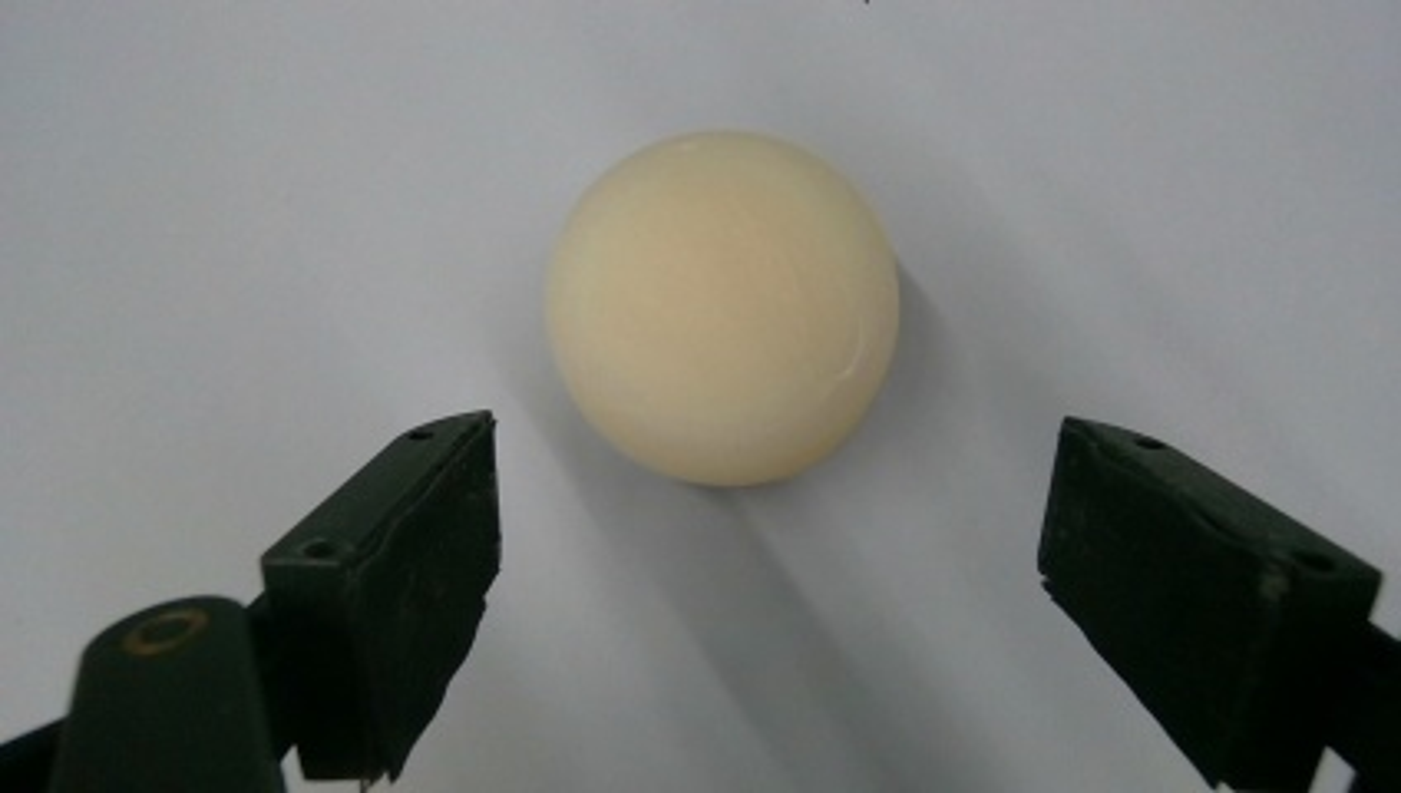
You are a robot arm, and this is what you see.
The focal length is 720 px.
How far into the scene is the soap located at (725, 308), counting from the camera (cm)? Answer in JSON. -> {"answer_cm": 12.3}
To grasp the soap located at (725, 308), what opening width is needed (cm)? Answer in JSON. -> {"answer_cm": 6.3}
